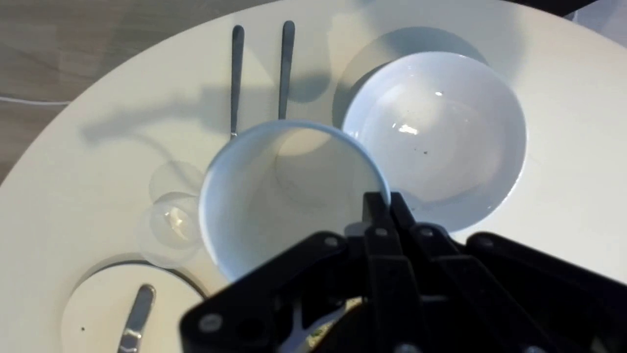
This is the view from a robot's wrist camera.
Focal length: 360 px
How far away does the surface at (95, 186) sit from the point where this was shot? Use cm. approx. 43.6 cm
What's the distance to the surface at (223, 57) from the camera position? Use cm. approx. 40.3 cm
Between the surface at (171, 281) and the surface at (223, 57), what's the distance? Use cm. approx. 27.3 cm
Distance of the surface at (28, 219) from the lens? Use cm. approx. 44.8 cm
What distance separates the surface at (103, 316) from the camera? Use cm. approx. 44.9 cm
What is the direct line distance between the surface at (103, 316) and the surface at (28, 210)? Use cm. approx. 16.1 cm
